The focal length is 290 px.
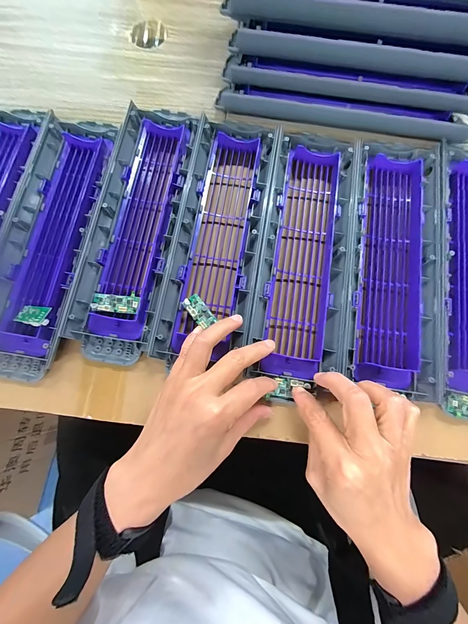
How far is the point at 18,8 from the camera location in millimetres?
429

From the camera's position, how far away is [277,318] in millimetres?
284

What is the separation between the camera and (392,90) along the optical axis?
0.342 meters

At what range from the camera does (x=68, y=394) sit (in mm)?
280

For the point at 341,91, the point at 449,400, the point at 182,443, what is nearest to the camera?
the point at 182,443

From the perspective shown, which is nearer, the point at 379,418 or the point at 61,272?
the point at 379,418

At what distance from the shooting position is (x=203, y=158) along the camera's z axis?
1.047 feet

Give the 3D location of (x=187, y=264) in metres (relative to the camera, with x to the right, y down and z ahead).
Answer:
(-0.047, -0.047, 0.292)

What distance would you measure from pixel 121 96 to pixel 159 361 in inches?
13.61

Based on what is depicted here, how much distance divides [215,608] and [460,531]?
44.1cm

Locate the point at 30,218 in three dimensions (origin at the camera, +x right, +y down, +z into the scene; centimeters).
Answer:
(-21.6, -9.9, 30.7)

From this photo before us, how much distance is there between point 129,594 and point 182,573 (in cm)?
4.8

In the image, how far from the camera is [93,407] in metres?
0.276

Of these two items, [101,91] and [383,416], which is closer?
[383,416]

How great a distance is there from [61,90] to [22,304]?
0.975 feet

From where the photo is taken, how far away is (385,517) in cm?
20.5

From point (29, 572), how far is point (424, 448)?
0.342 m

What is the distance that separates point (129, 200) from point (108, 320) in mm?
135

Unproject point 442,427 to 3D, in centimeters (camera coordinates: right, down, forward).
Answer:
(19.1, 10.6, 26.6)

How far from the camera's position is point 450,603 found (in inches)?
7.95

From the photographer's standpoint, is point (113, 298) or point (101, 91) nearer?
point (113, 298)

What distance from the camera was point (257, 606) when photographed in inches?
9.37

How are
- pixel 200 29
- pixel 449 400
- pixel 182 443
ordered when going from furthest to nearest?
1. pixel 200 29
2. pixel 449 400
3. pixel 182 443
